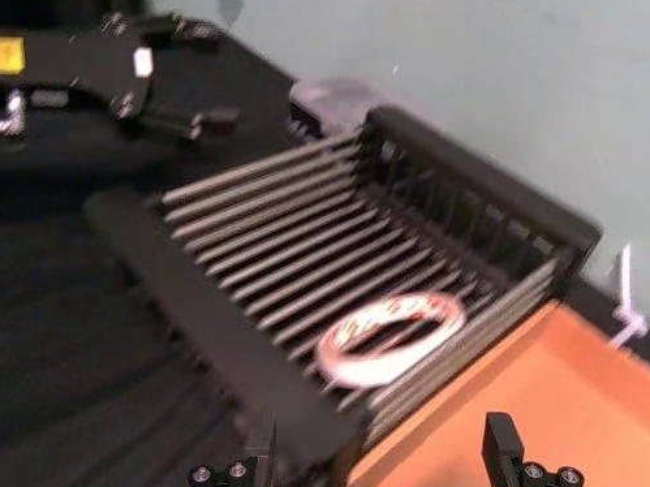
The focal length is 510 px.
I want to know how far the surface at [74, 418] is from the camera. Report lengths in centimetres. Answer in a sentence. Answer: The z-distance from the camera to the surface at [74, 418] is 30.0 centimetres.
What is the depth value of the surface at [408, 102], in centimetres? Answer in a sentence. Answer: Looking through the camera, the surface at [408, 102] is about 56.1 centimetres away.
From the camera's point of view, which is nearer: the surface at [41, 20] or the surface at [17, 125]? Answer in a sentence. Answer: Between the surface at [41, 20] and the surface at [17, 125], the lens is nearest to the surface at [17, 125].
